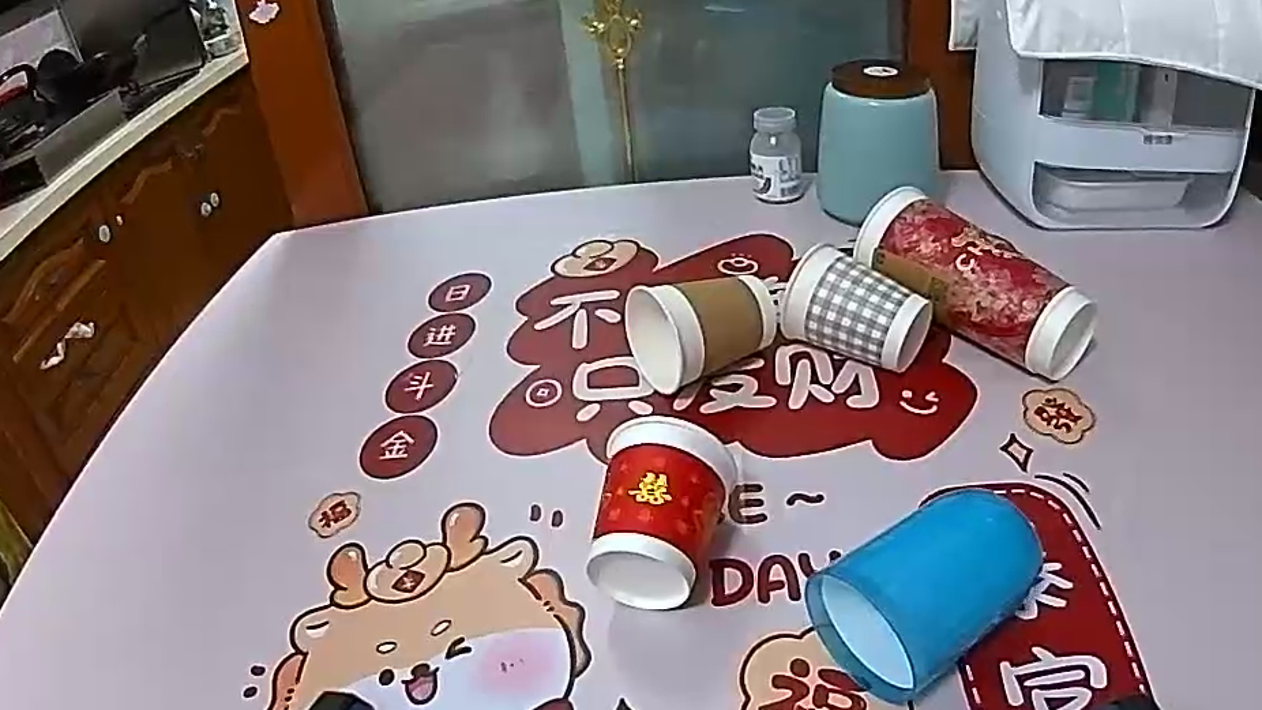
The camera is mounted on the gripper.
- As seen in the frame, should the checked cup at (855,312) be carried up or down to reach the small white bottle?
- up
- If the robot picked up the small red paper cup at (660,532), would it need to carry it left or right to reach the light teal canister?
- right
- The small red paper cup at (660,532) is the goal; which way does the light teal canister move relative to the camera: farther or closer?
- closer
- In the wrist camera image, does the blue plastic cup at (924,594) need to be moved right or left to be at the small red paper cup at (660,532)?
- left
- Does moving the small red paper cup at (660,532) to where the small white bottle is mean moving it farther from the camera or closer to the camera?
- farther
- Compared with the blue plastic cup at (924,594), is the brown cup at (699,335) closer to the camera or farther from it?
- farther
